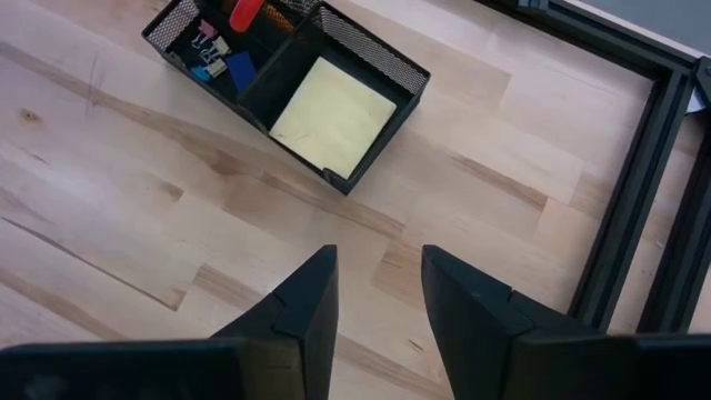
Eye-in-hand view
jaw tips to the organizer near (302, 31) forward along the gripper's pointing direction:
21.0 centimeters
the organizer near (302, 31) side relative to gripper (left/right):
left
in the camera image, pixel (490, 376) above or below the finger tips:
below
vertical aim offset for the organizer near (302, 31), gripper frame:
up: 7.8 centimeters
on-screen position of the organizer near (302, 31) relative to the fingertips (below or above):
above
